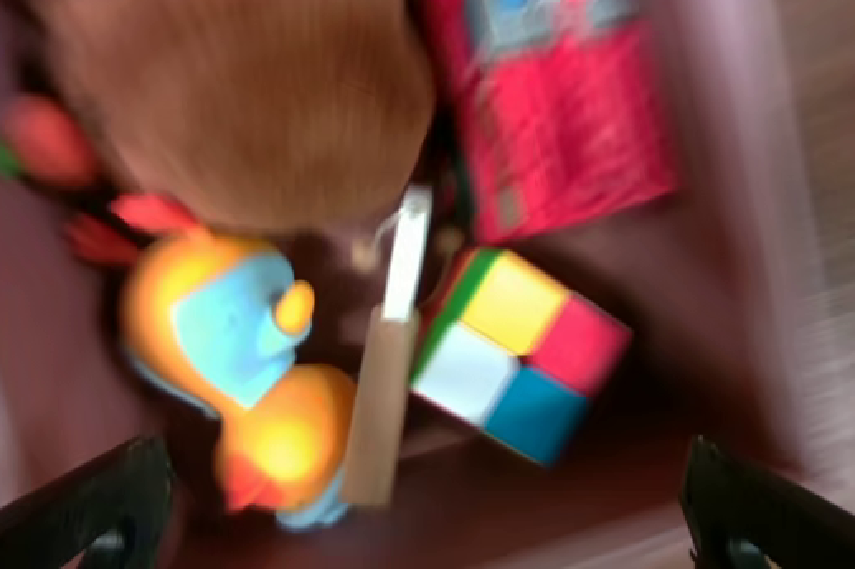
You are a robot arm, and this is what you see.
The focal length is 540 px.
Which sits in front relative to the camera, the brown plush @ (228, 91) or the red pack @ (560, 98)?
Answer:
The brown plush is the nearer one.
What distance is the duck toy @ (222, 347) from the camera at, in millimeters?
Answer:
The duck toy @ (222, 347) sits about 149 mm away.
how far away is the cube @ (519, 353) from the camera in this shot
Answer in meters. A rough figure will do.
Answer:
0.16 m.
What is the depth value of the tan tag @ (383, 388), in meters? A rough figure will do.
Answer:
Looks like 0.16 m.
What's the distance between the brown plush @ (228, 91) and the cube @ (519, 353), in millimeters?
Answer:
I get 104 mm.
